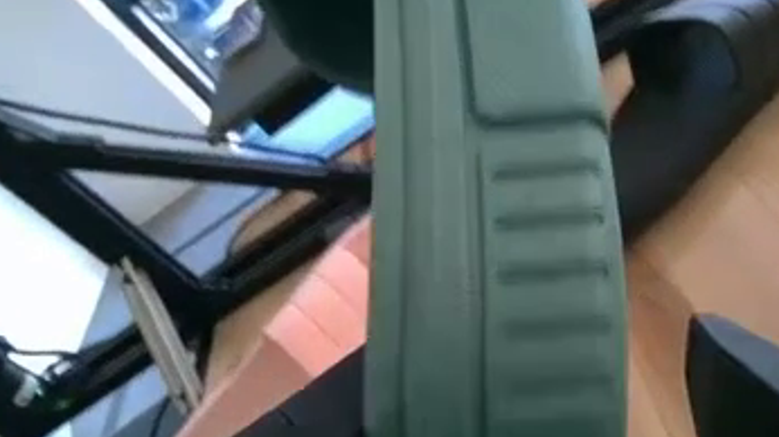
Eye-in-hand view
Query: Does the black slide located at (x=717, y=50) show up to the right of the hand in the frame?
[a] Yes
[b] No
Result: a
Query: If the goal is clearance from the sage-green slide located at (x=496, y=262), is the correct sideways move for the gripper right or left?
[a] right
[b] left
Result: a
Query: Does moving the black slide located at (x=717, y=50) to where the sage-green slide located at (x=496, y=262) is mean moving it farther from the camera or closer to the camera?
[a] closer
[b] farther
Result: a
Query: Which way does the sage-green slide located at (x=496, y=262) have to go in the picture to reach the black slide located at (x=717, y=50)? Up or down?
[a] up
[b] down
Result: a
